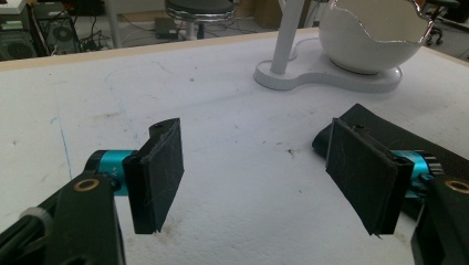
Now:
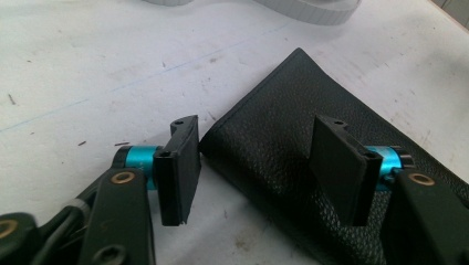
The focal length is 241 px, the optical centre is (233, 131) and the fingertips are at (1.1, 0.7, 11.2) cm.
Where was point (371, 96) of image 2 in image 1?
[417, 130]
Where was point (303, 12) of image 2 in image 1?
[360, 87]
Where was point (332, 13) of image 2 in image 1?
[381, 85]
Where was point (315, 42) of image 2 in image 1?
[371, 102]
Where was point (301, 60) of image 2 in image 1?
[362, 109]
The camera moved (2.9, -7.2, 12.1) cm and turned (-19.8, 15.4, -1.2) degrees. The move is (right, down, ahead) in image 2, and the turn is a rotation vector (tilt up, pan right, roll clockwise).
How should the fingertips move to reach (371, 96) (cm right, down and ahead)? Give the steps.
Match in image 1: (417, 130)
Lens distortion: small
With the camera's turn undone = (417, 130) rotated by (19.8, -15.4, 1.2) degrees = (338, 52)
Disparity in y = 52 - 96 = -44 px
Pixels from centre = 52 - 131 = -79 px
Depth = (focal length * move down - pixels from centre * move ahead) / disparity = (241 * (-7.2) - (-79) * 12.1) / (-44) = (-1735.2 - (-955.9)) / (-44) = -779.3 / (-44) = 17.7 cm
Right of the camera = (x - centre x) * depth / focal length = (371 - 233) * 17.7 / 241 = 10.1 cm
Down from the camera = (y - centre y) * depth / focal length = (96 - 131) * 17.7 / 241 = -2.6 cm
From the fingertips = (right, down, depth) - fingertips = (10.1, -2.6, 17.7) - (1.1, 0.7, 11.2) = (9.0, -3.3, 6.5) cm
Between the fingers? no
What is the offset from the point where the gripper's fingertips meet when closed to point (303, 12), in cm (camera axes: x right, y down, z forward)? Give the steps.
Match in image 1: (360, 87)
Lens distortion: small
With the camera's turn undone = (360, 87) rotated by (19.8, -15.4, 1.2) degrees = (298, 3)
Disparity in y = 3 - 12 = -9 px, too small to triangulate
Depth by eye: about 19.7 cm
Right of the camera = (x - centre x) * depth / focal length = (303 - 233) * 19.7 / 241 = 5.7 cm
Down from the camera = (y - centre y) * depth / focal length = (12 - 131) * 19.7 / 241 = -9.7 cm
From the fingertips = (right, down, depth) - fingertips = (5.7, -9.7, 19.7) - (1.1, 0.7, 11.2) = (4.6, -10.4, 8.5) cm
Between the fingers? no
